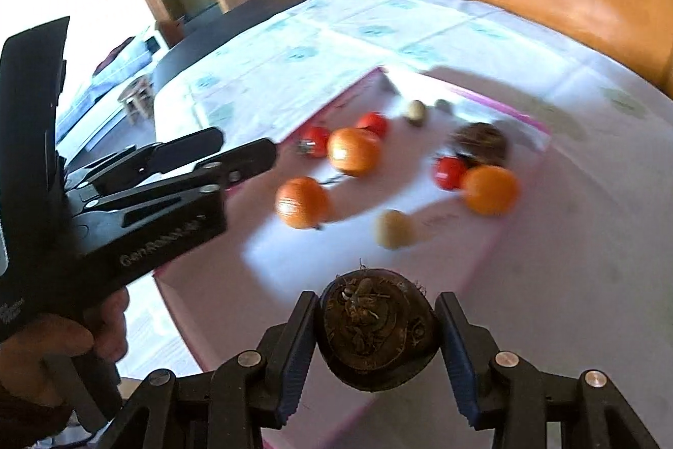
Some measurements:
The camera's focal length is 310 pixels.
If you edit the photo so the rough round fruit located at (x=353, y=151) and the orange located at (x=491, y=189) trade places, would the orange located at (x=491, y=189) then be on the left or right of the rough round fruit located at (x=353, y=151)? left
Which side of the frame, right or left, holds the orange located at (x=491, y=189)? right
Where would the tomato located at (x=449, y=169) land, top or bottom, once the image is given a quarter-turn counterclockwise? top
